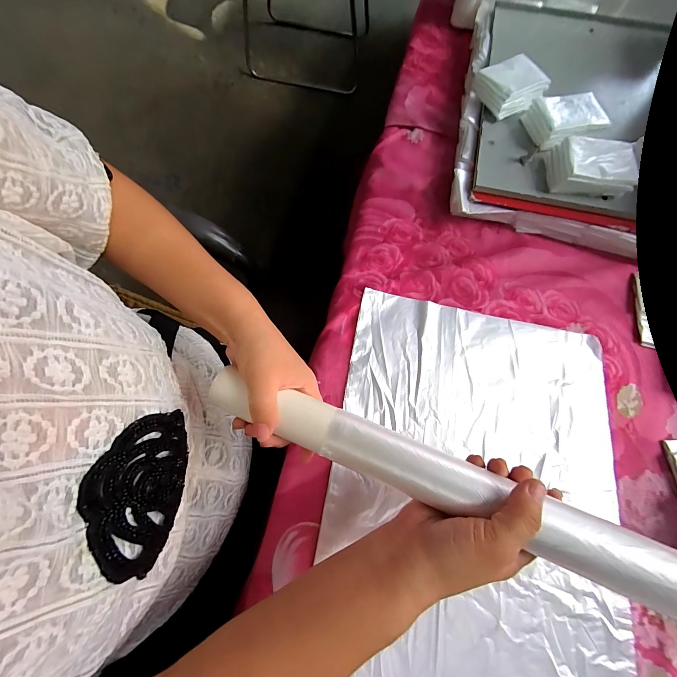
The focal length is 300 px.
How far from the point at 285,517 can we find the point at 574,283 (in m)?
0.439

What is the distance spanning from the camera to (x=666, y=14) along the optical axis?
0.462 m

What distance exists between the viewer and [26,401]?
0.495ft

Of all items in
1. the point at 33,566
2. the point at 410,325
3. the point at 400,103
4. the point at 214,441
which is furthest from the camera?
the point at 400,103

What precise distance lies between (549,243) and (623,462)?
272 millimetres

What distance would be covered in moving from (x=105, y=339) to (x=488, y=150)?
18.93 inches

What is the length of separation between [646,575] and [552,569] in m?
0.126

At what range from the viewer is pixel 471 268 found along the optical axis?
389mm

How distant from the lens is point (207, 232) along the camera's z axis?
0.380 metres

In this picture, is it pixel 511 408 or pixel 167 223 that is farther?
pixel 511 408

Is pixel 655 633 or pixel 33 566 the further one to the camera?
pixel 655 633

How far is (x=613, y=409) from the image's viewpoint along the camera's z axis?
339 mm

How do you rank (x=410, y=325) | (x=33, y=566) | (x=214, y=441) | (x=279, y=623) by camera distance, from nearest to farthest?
(x=33, y=566) → (x=279, y=623) → (x=214, y=441) → (x=410, y=325)

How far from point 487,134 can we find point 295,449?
0.477 meters

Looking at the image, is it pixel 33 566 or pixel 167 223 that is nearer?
pixel 33 566

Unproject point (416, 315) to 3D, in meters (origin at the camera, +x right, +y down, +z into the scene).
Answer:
(0.094, -0.028, 0.369)

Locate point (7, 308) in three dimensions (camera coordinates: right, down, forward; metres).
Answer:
(-0.157, -0.014, 0.144)

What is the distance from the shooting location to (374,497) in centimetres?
30.3

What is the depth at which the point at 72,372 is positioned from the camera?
16.5 cm

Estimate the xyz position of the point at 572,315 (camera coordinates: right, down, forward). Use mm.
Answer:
(288, -29, 375)

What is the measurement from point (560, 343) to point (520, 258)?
0.118 m

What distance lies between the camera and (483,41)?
0.456m

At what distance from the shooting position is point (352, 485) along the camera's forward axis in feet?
0.999
